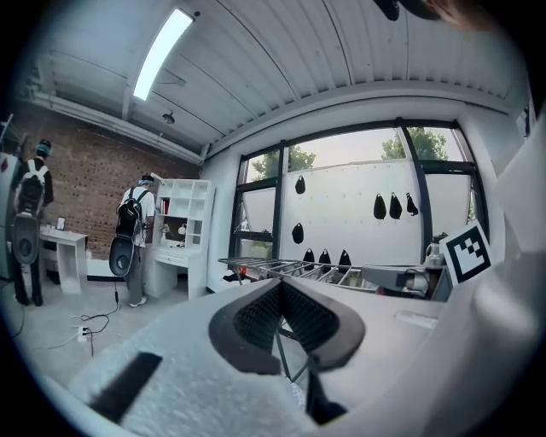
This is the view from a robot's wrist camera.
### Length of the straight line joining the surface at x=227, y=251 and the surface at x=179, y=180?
~1.49 meters

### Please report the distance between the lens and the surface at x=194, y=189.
~1.90 meters

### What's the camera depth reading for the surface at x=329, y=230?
~1.41 meters

